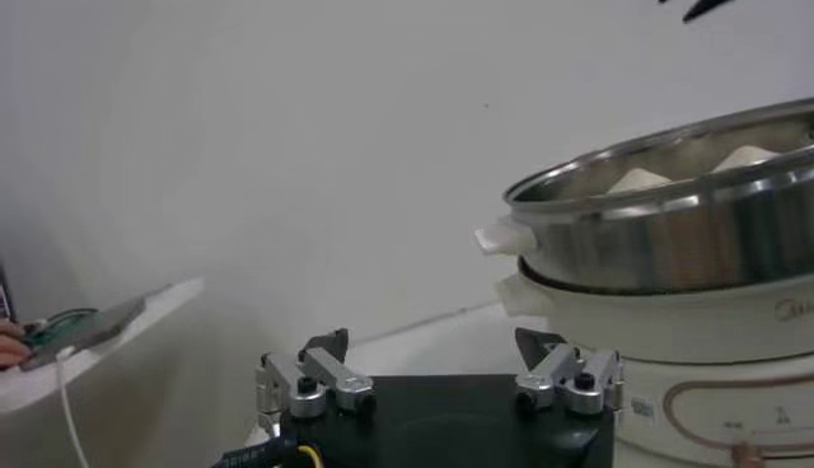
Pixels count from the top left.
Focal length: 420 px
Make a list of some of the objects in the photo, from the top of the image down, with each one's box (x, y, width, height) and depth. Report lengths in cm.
stainless steel steamer pot: [504, 99, 310, 196], 24.5 cm
white electric cooker: [476, 100, 338, 368], 25.2 cm

